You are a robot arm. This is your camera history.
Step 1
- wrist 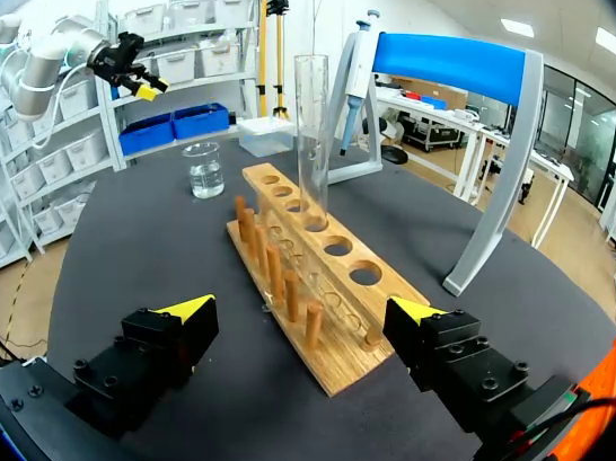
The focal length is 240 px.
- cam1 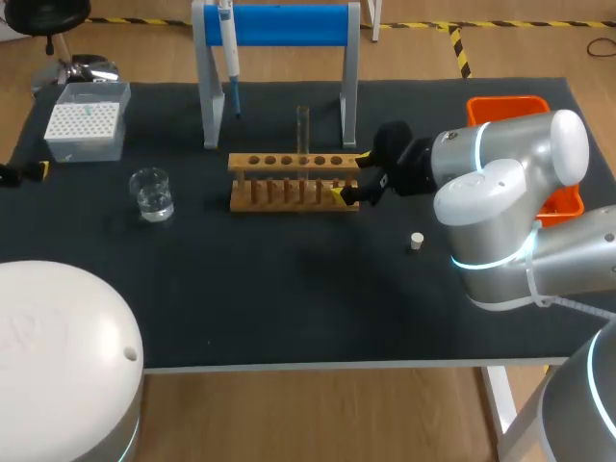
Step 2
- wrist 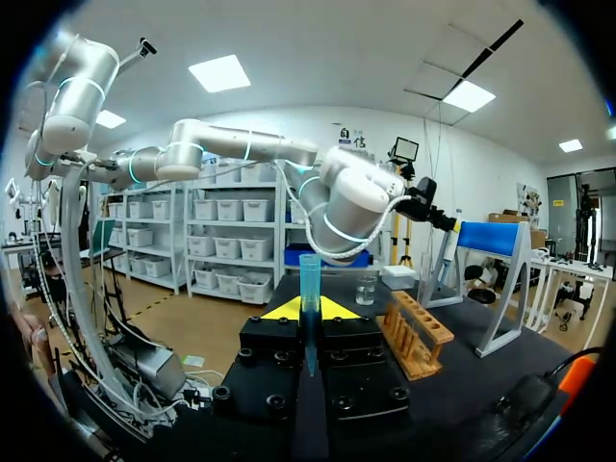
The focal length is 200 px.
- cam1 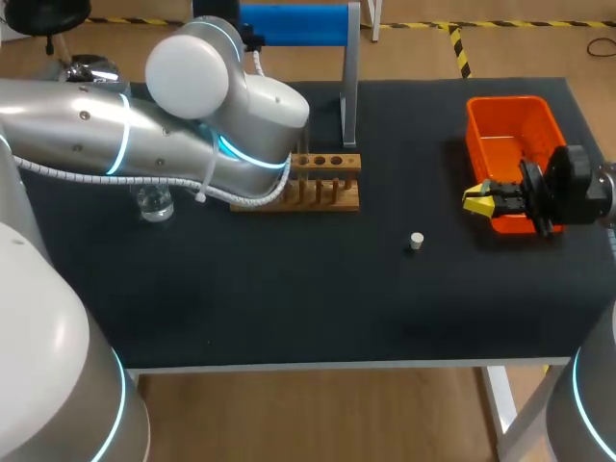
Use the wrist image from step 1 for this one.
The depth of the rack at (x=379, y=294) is 13.4 cm.
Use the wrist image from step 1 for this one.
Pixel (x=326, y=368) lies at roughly 16.1 cm from the camera.
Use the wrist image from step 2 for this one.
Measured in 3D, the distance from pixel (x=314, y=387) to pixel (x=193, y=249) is 230.8 cm.
